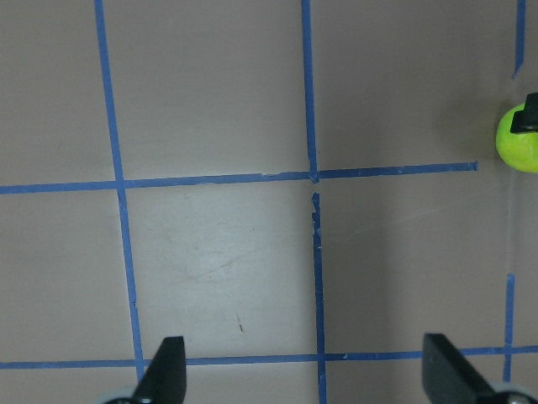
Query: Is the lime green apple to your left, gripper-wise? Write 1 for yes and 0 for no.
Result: 0
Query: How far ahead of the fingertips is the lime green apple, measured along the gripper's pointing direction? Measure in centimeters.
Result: Moving straight along its axis, the tool tip reaches the level of the lime green apple after 26.7 cm.
